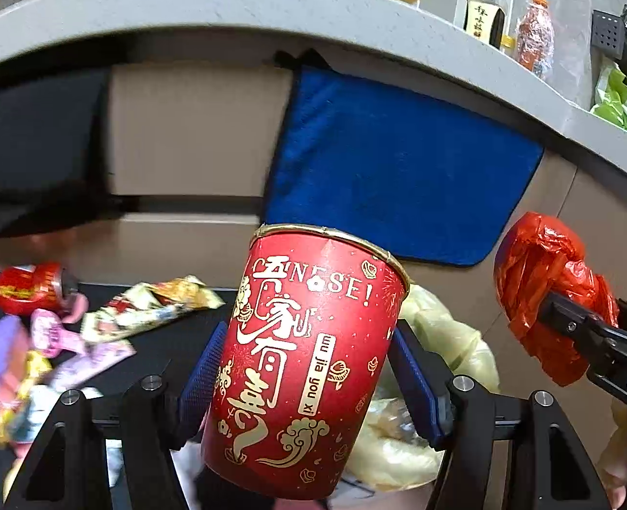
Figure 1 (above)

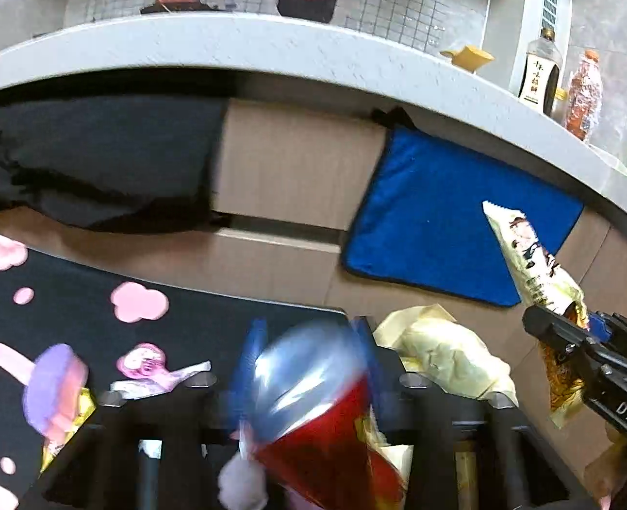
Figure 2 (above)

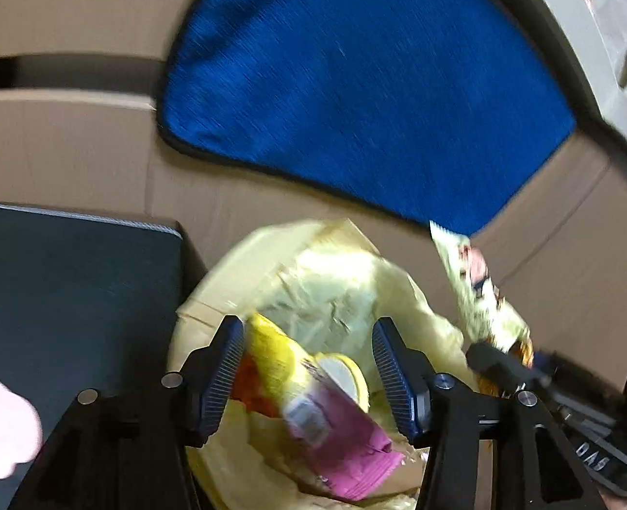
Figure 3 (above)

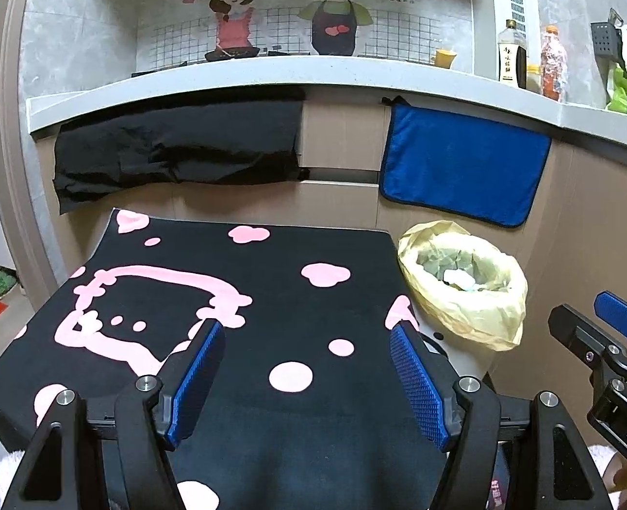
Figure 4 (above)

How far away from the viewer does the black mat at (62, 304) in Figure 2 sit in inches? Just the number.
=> 11.5
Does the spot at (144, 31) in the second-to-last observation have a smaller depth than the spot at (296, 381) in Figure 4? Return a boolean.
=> True
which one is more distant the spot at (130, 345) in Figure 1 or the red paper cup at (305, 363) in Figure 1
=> spot at (130, 345) in Figure 1
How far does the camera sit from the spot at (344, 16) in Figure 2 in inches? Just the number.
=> 24.3
